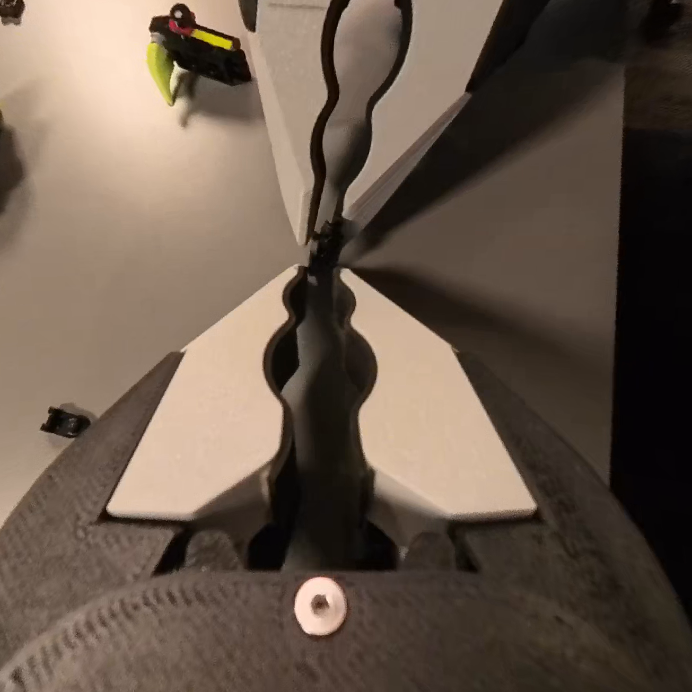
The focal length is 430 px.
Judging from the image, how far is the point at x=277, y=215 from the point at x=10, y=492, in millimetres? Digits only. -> 130
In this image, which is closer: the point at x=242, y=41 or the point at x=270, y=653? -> point at x=270, y=653
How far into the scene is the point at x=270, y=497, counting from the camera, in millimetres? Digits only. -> 70
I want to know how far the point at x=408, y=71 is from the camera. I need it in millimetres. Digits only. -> 110
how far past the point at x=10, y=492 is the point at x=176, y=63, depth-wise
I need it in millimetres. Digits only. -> 30
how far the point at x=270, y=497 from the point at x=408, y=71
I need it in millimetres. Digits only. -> 109
